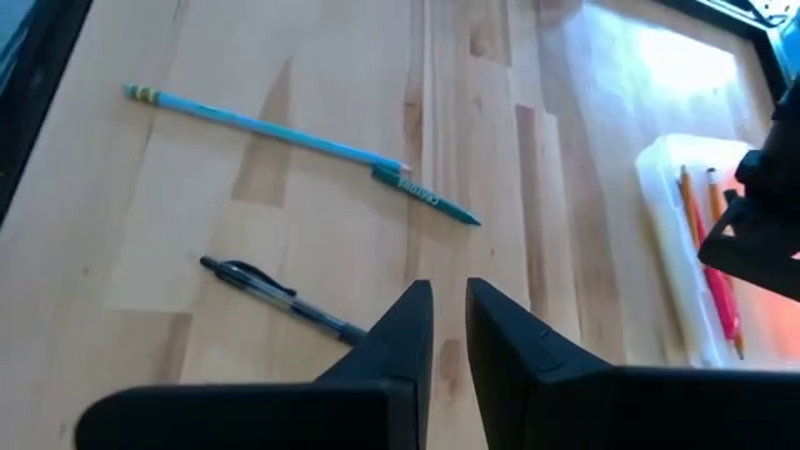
Input: Would you say the black pen at column 281, row 296 is left or right of the gripper?
Output: left
Input: Should the TCP slide left or right to align with the teal pencil at column 300, row 136?
Output: left
Input: Where along the depth axis is the teal pencil at column 300, row 136, counting from the camera?
Output: approximately 27.2 centimeters
Input: Up or down, and how much, to bring the fingers in line with the teal pencil at column 300, row 136 in the wrist camera picture?
Output: 1.6 centimeters up
Input: Up or down, and how much, to bring the fingers in line with the black pen at column 281, row 296 in the wrist camera picture?
Output: 6.4 centimeters down
